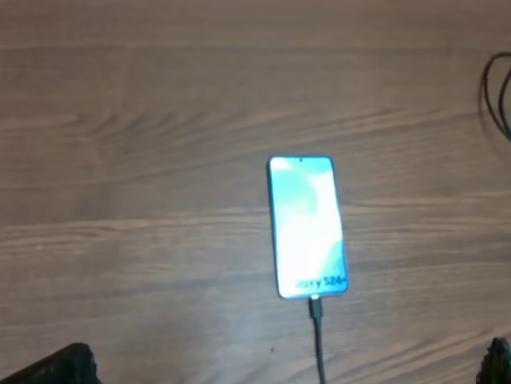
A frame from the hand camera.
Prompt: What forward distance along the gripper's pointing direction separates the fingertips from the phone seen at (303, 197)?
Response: 346 millimeters.

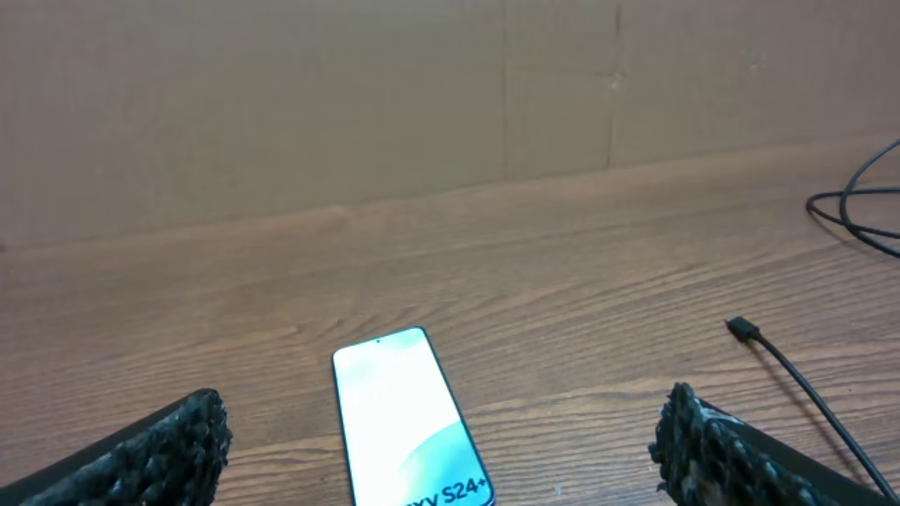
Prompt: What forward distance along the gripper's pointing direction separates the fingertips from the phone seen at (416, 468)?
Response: 109 millimeters.

